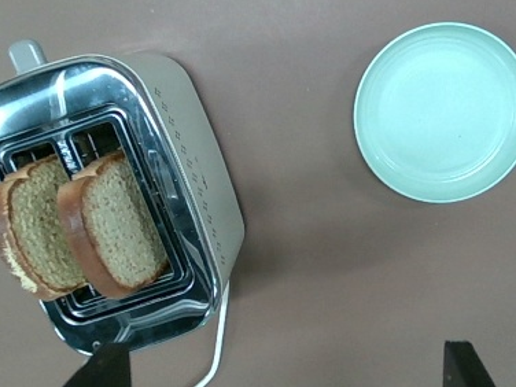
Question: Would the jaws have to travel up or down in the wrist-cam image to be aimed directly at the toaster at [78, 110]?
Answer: up

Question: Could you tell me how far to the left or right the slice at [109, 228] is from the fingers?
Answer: 153 millimeters left

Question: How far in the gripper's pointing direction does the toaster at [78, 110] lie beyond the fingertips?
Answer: around 255 millimeters

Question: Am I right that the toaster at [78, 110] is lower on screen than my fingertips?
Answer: no

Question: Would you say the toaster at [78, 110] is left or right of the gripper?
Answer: left

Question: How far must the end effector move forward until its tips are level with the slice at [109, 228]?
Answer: around 239 millimeters

